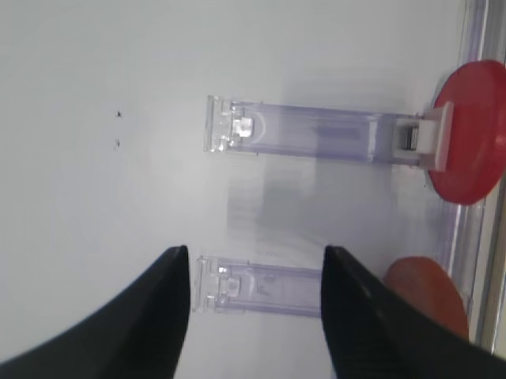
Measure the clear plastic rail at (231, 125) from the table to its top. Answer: 4.7 cm
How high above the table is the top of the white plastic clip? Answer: 4.8 cm
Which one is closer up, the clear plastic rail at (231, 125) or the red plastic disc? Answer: the red plastic disc
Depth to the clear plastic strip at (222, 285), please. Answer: 27.8 cm
